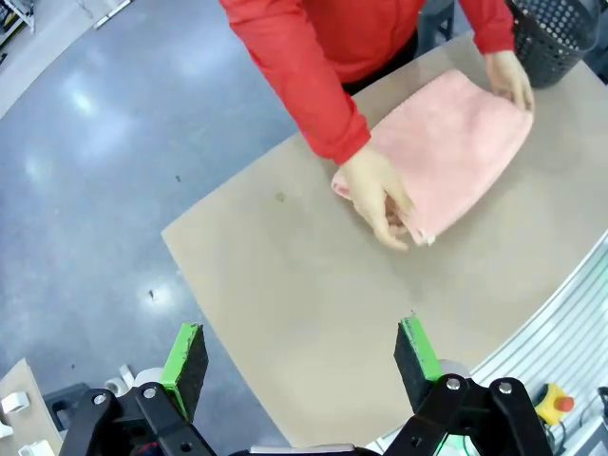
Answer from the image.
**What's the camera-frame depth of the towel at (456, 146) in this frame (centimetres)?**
Maybe 59.9 centimetres.

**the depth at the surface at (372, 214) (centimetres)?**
Roughly 48.3 centimetres.

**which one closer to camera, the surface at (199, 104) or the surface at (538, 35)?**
The nearer one is the surface at (538, 35).

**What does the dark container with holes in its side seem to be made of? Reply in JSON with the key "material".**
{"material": "plastic"}

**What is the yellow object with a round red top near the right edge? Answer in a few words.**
An emergency stop button

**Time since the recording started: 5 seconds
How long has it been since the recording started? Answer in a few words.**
5 seconds

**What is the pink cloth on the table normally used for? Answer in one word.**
Drying

